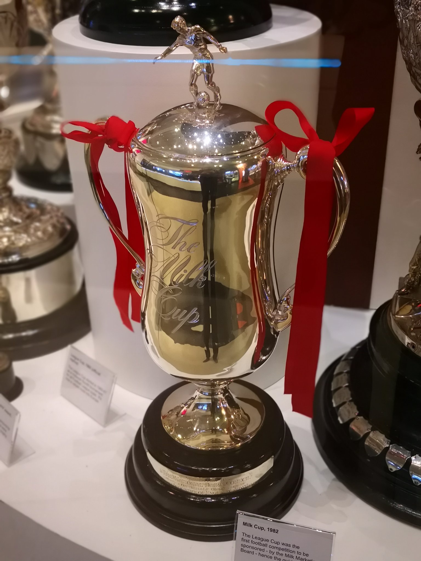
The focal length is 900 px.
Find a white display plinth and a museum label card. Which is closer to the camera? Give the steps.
White display plinth: pixel (146, 104), depth ≈ 101.4 cm
Museum label card: pixel (88, 385), depth ≈ 116.3 cm
Compare the depths: 101.4 < 116.3
Closer: white display plinth
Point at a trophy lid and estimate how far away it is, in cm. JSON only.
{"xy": [202, 113], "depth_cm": 88.1}
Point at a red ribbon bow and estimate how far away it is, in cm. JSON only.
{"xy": [310, 240], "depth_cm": 90.6}
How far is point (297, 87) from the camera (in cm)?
103.8
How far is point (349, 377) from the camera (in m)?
1.089
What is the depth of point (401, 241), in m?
1.140
